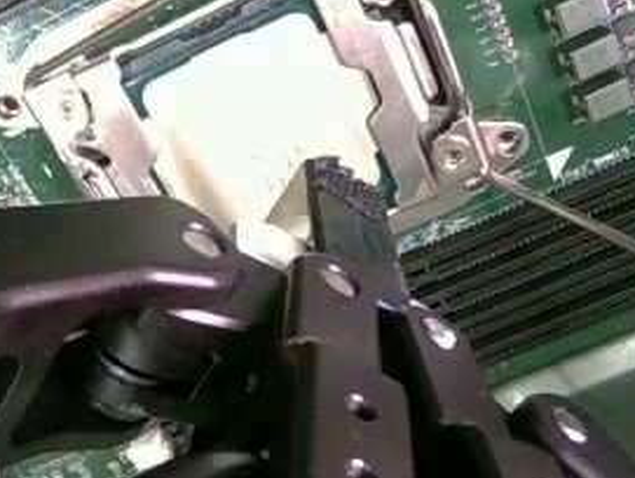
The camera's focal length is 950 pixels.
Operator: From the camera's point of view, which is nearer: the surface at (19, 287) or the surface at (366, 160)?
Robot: The surface at (19, 287)
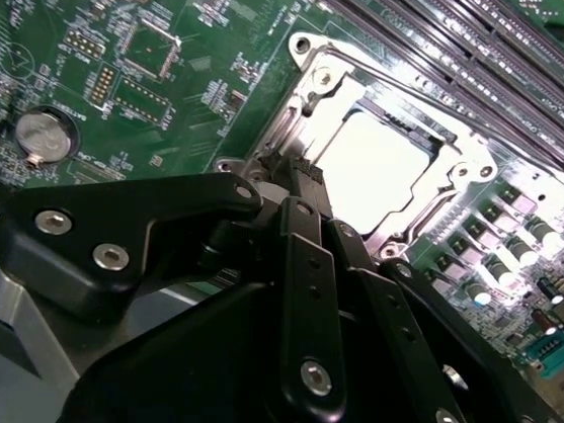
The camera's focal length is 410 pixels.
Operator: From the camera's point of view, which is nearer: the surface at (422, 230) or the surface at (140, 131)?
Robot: The surface at (140, 131)
